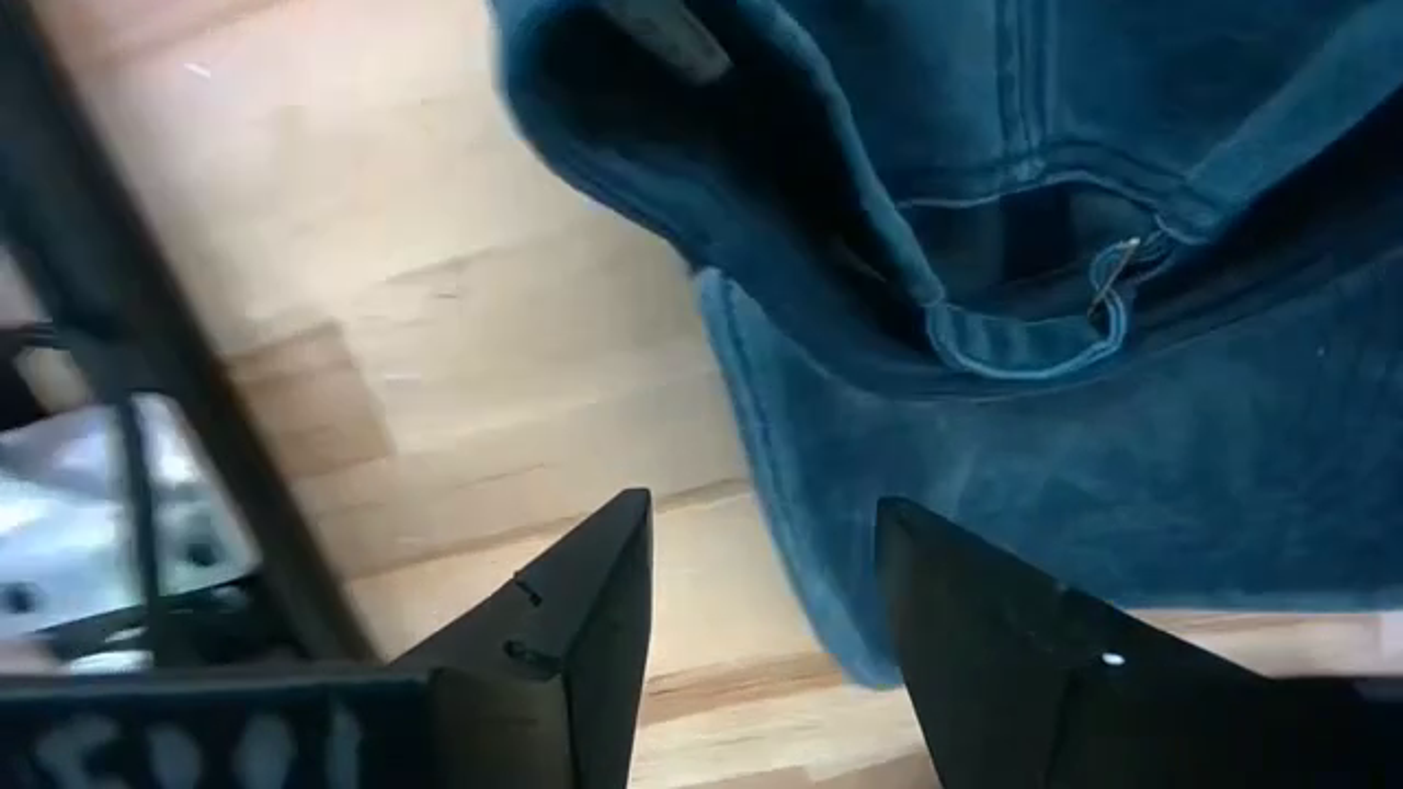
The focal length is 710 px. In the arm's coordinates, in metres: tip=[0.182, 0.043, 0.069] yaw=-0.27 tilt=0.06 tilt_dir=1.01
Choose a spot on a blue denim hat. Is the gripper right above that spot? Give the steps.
Blue denim hat: at (1024, 211)
Spot straight below the gripper: (742, 385)
Error right in the picture: about 0.060 m
Error up in the picture: about 0.045 m
Picture right, in the arm's axes = (cos(yaw), sin(yaw)) = (cos(-0.27), sin(-0.27)) = (0.964, -0.267)
Picture up, in the arm's axes = (-sin(yaw), cos(yaw)) = (0.267, 0.964)
Move = error right * picture right + error up * picture up = 0.060 * (0.964, -0.267) + 0.045 * (0.267, 0.964) = (0.070, 0.027) m
Goal = tip + move = (0.182, 0.043) + (0.070, 0.027) = (0.252, 0.070) m
Length of the move = sqrt(0.070^2 + 0.027^2) = 0.075 m
Lined up (within 0.02 m)? 0.075 >= 0.02, so no
